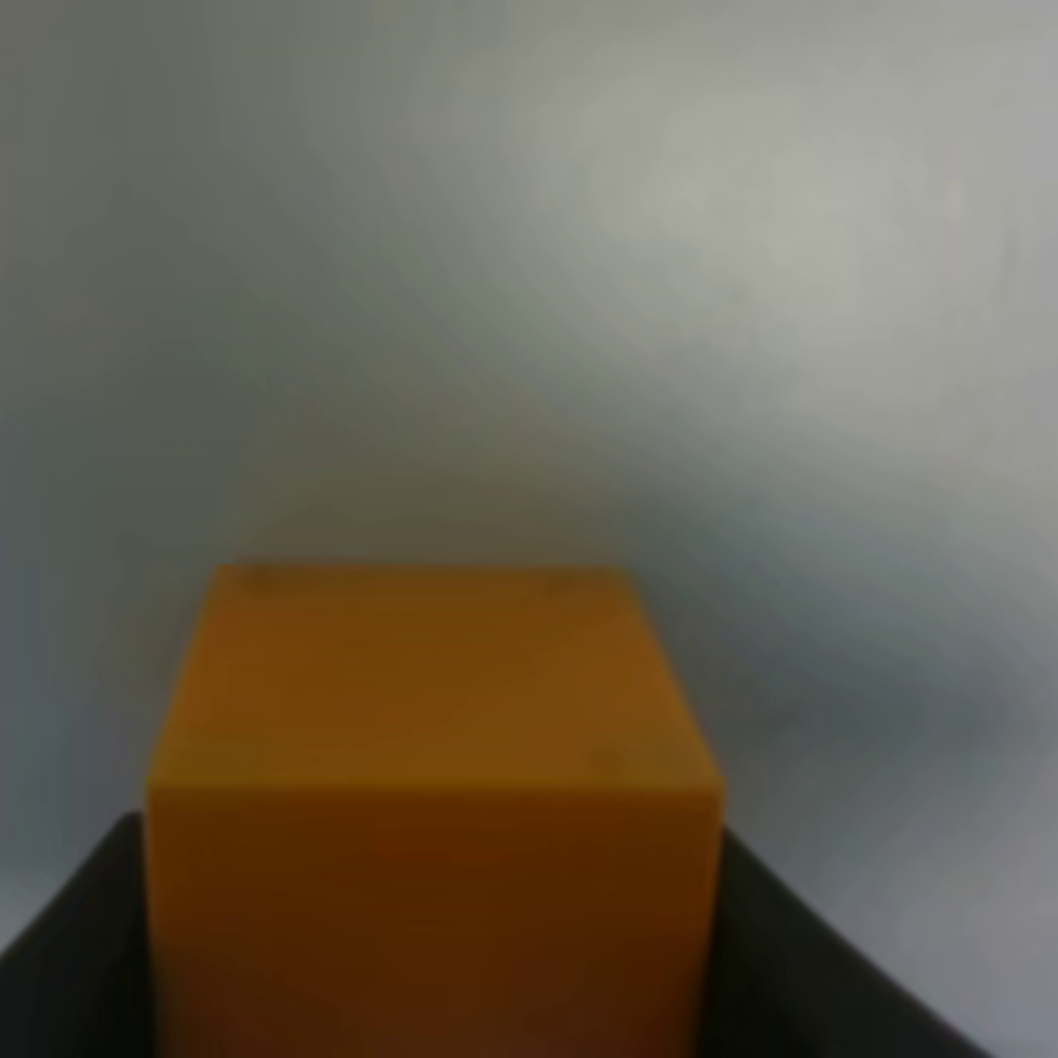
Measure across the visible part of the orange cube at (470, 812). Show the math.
Real span ≈ 4.1 cm
Edge pixels: (146, 812), (719, 812)
Span in the image = 719 - 146 = 573 px
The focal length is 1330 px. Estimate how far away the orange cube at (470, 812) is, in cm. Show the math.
Distance = focal length × real span / span in the image = 1330 × 4.1 / 573 = 9.5 cm
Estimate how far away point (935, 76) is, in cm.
11.5
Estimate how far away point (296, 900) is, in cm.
9.7
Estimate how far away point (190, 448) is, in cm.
12.6
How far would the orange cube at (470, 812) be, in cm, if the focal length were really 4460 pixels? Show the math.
Distance = focal length × real span / span in the image = 4460 × 4.1 / 573 = 31.9 cm
